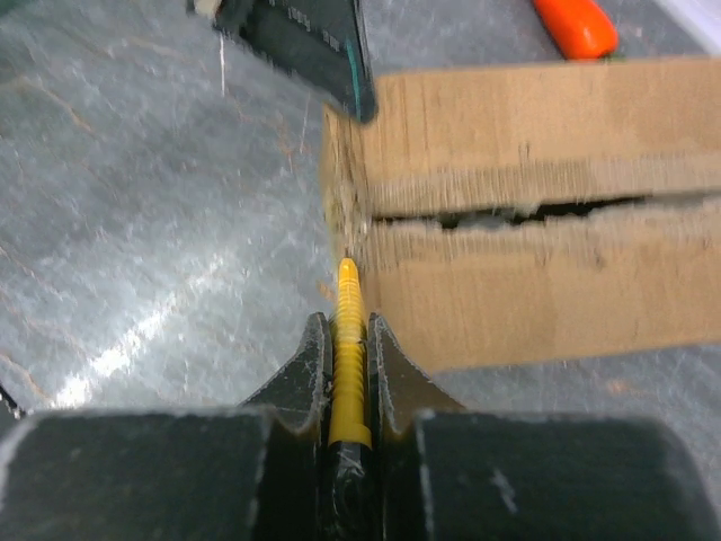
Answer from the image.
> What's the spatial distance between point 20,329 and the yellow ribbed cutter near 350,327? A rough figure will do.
34 centimeters
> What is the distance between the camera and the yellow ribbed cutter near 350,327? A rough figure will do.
14 centimeters
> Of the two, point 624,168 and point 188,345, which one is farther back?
Point 188,345
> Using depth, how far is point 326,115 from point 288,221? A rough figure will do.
17 centimeters
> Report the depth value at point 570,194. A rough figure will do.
23 centimeters
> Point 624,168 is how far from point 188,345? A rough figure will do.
33 centimeters
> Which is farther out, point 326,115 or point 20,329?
Point 20,329
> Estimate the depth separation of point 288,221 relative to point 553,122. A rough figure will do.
15 centimeters
